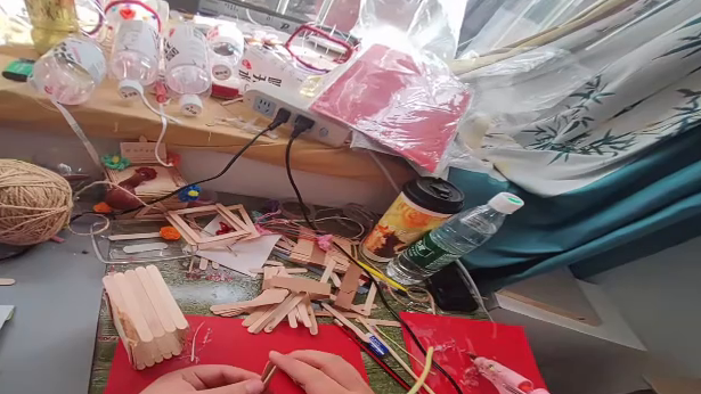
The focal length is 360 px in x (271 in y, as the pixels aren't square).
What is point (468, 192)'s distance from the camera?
0.686 metres

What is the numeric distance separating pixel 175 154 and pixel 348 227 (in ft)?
1.080

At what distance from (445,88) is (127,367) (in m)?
0.731

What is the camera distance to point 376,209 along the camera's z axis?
734mm

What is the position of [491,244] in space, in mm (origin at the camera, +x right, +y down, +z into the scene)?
(245, 123, 725)

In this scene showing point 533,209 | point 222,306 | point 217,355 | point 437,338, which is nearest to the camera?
point 217,355

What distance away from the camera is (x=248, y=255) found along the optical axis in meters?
0.498

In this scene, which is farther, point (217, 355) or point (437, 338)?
point (437, 338)

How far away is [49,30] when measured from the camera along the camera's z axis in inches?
18.17

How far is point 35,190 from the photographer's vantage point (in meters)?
0.322

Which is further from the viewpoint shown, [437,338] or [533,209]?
[533,209]

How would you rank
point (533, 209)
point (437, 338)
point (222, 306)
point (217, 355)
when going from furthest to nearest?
point (533, 209), point (437, 338), point (222, 306), point (217, 355)

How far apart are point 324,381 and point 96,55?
54.0cm

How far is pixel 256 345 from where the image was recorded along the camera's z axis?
38.1 centimetres

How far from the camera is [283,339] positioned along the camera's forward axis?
40.5 cm

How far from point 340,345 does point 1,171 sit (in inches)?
18.32

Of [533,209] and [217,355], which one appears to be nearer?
[217,355]

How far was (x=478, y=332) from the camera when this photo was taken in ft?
1.838

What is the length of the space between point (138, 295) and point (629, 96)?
0.720 metres

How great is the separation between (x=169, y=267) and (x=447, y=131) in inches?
19.47

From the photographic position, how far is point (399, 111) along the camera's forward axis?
63.6cm

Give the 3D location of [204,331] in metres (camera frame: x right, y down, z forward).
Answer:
(-0.165, 0.205, 0.363)

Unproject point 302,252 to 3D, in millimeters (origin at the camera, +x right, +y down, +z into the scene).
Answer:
(-73, 111, 540)
